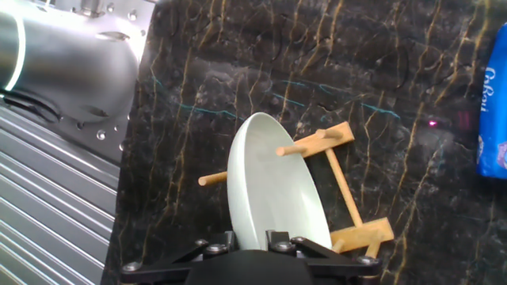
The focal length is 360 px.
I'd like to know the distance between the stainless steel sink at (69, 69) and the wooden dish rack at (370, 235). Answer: 15.6 inches.
